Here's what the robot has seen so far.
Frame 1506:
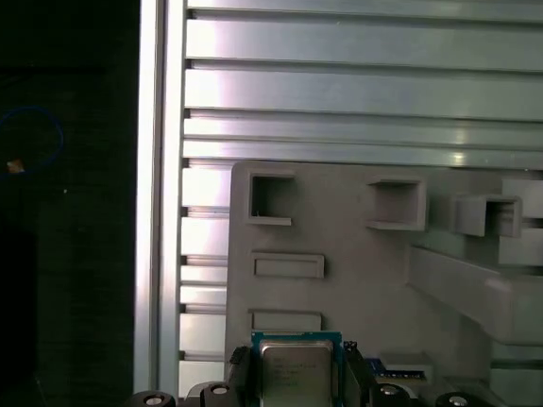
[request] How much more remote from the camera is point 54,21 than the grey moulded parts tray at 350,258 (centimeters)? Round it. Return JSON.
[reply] {"result_cm": 84}
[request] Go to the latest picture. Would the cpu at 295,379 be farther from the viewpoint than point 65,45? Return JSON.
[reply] {"result": false}
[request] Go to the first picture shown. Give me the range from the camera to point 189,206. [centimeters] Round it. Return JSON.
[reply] {"result_cm": 31}
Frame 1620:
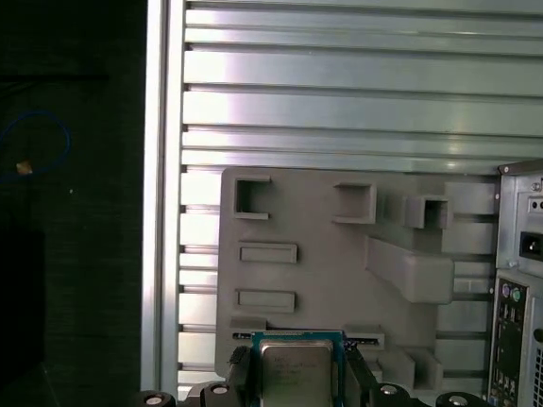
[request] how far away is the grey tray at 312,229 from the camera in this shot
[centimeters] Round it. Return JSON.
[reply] {"result_cm": 36}
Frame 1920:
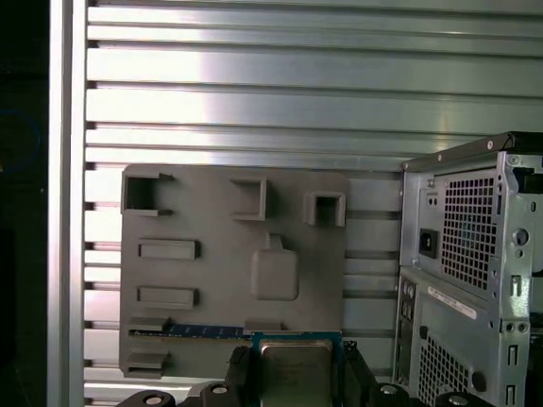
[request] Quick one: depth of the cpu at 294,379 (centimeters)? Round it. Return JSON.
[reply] {"result_cm": 15}
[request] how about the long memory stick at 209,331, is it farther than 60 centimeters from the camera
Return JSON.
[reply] {"result": false}
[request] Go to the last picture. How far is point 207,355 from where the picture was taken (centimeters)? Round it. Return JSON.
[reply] {"result_cm": 36}
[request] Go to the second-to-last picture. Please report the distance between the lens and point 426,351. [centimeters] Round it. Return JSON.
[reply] {"result_cm": 35}
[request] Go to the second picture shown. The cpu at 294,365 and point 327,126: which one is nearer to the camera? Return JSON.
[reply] {"result": "cpu at 294,365"}
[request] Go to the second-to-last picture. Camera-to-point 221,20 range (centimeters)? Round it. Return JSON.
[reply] {"result_cm": 37}
